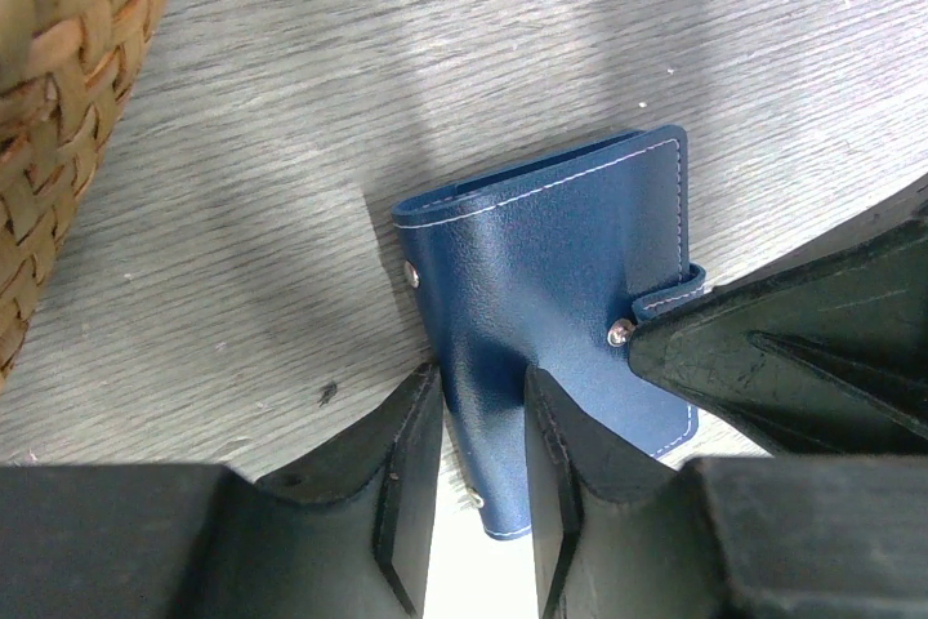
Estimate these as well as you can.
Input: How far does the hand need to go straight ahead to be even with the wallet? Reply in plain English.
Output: 0.7 inches more.
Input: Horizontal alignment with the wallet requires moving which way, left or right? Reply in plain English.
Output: Should be right.
